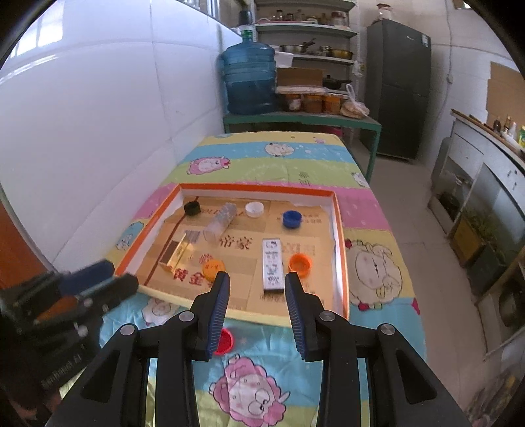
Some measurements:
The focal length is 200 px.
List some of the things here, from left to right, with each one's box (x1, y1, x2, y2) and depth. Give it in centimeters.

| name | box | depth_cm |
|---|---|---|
| black bottle cap | [183, 201, 201, 216] | 35.1 |
| orange bottle cap | [202, 259, 226, 282] | 25.0 |
| clear plastic bottle | [203, 203, 237, 245] | 28.4 |
| red bottle cap | [213, 328, 235, 356] | 18.9 |
| blue water jug | [221, 39, 277, 115] | 77.8 |
| green metal table | [223, 112, 382, 182] | 80.7 |
| white bottle cap | [245, 201, 264, 218] | 33.7 |
| blue bottle cap | [282, 210, 302, 229] | 31.4 |
| orange bottle cap | [288, 253, 312, 278] | 25.8 |

